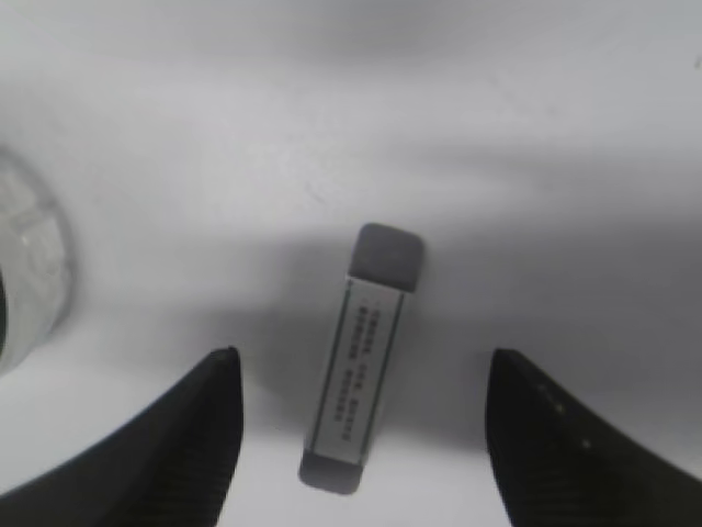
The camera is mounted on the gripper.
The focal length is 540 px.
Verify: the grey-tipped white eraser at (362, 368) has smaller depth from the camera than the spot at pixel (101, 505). no
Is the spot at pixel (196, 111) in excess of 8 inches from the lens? no
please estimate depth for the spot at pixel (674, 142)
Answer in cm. approximately 11.1 centimeters
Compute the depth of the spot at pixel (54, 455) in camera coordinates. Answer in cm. approximately 14.3 centimeters
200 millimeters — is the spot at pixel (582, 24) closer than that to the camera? yes
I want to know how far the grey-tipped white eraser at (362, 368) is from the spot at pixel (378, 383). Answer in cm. approximately 0.5 centimeters
